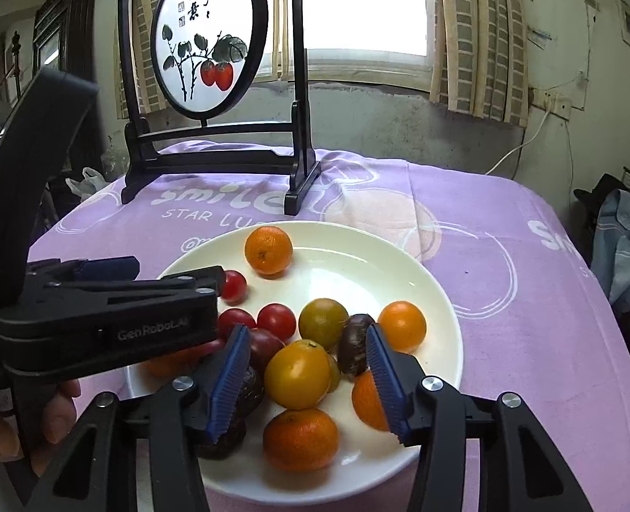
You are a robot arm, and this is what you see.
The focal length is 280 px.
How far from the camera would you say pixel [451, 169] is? 92.9 cm.
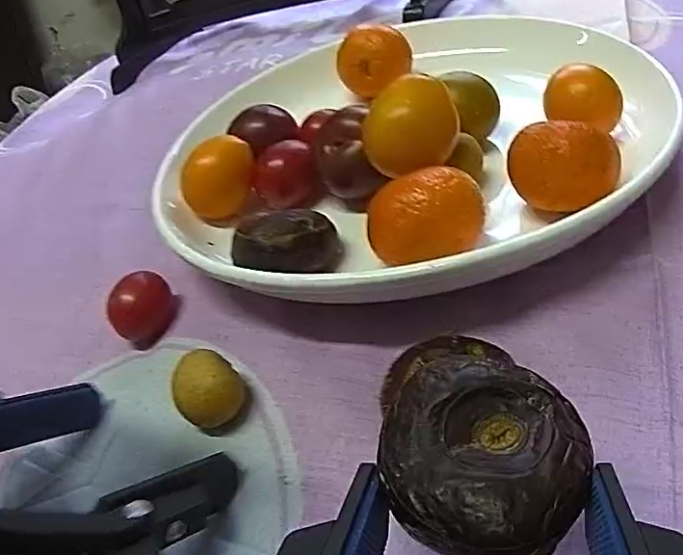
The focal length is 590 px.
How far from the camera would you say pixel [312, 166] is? 26.5 cm.
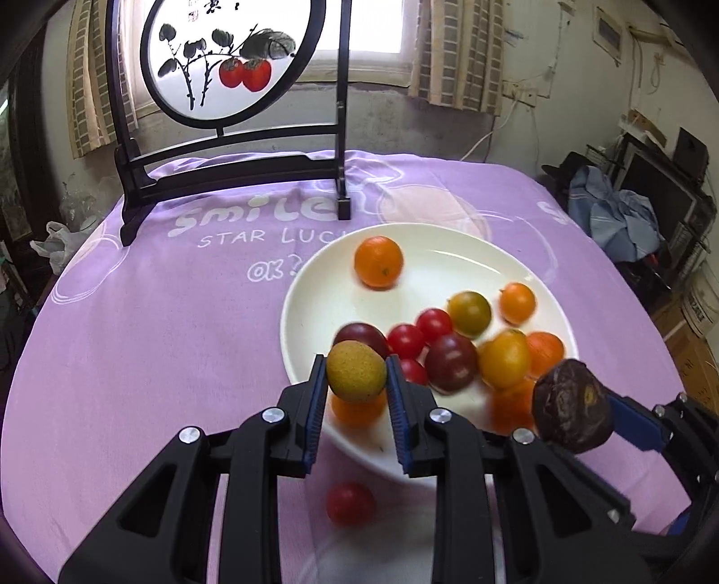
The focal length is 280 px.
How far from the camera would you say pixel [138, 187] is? 32.1 cm.
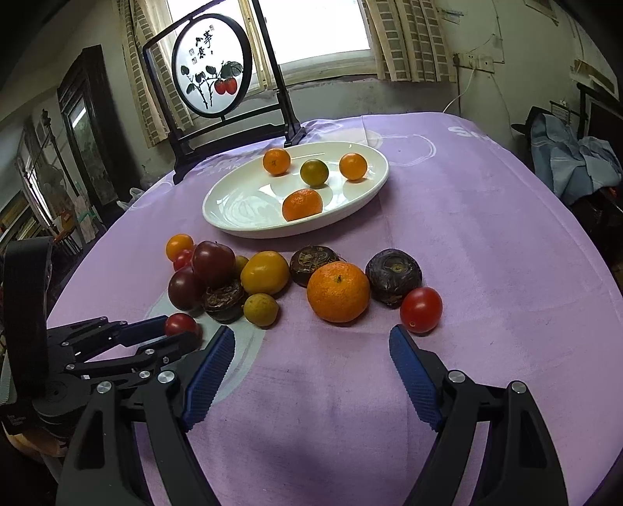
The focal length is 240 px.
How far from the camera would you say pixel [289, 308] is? 18.9 cm.
